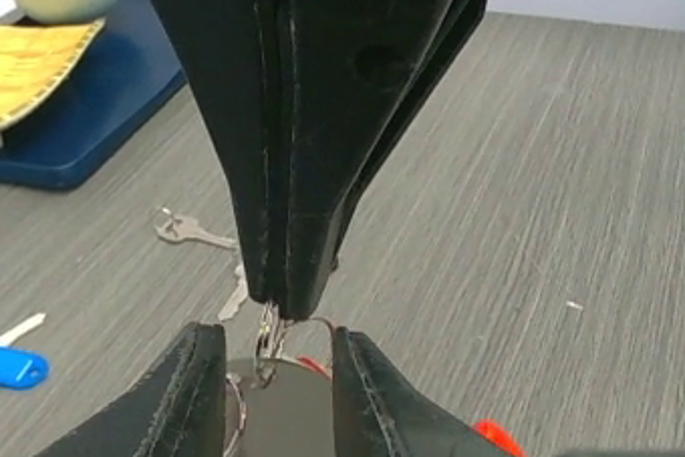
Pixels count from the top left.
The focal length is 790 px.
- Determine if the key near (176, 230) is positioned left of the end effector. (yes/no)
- Yes
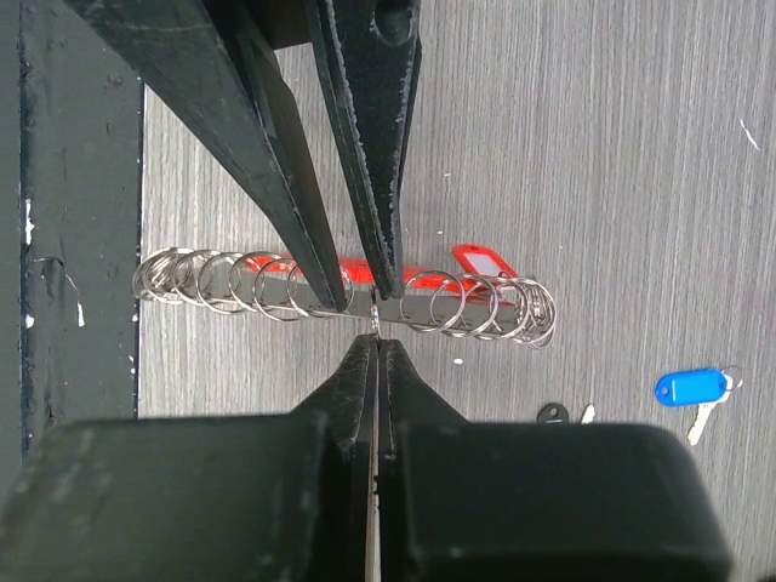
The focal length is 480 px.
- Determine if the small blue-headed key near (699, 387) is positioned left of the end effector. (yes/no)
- No
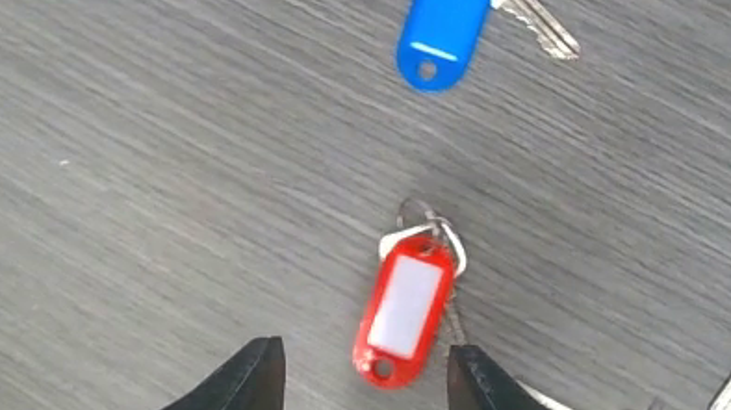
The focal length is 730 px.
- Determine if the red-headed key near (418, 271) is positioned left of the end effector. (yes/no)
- No
